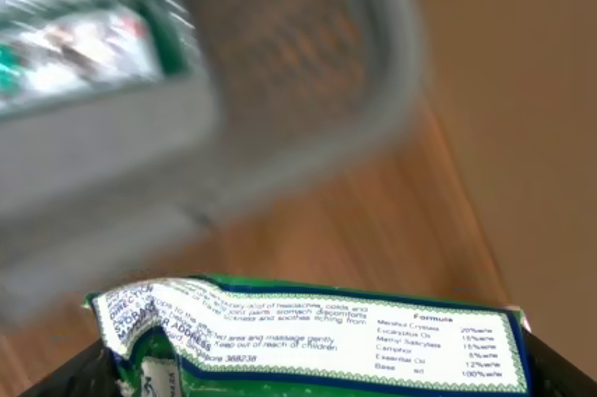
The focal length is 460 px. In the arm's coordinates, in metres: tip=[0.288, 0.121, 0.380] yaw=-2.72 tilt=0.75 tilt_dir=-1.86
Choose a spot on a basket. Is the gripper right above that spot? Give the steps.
Basket: pixel (31, 203)
Going straight down, the gripper lands at: (316, 346)
Gap right in the image ≈ -0.061 m
Gap up in the image ≈ 0.043 m
Image right, in the arm's axes = (cos(yaw), sin(yaw)) = (cos(-2.72), sin(-2.72)) = (-0.912, -0.409)
Image up, in the arm's axes = (-sin(yaw), cos(yaw)) = (0.409, -0.912)
Move = gap right * image right + gap up * image up = -0.061 * (-0.912, -0.409) + 0.043 * (0.409, -0.912) = (0.073, -0.014) m
Target = tip + move = (0.288, 0.121) + (0.073, -0.014) = (0.361, 0.107) m
Distance to move = sqrt(0.073^2 + (-0.014)^2) = 0.074 m
Lined up (within 0.02 m)? 0.074 >= 0.02, so no
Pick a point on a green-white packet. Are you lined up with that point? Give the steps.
Green-white packet: pixel (239, 375)
Going straight down, the gripper lands at: (316, 346)
Gap right in the image ≈ -0.023 m
Gap up in the image ≈ 0.002 m
Image right, in the arm's axes = (cos(yaw), sin(yaw)) = (cos(-2.72), sin(-2.72)) = (-0.912, -0.409)
Image up, in the arm's axes = (-sin(yaw), cos(yaw)) = (0.409, -0.912)
Move = gap right * image right + gap up * image up = -0.023 * (-0.912, -0.409) + 0.002 * (0.409, -0.912) = (0.022, 0.008) m
Target = tip + move = (0.288, 0.121) + (0.022, 0.008) = (0.310, 0.129) m
Distance to move = sqrt(0.022^2 + 0.008^2) = 0.023 m
Lined up (within 0.02 m)? 0.023 >= 0.02, so no
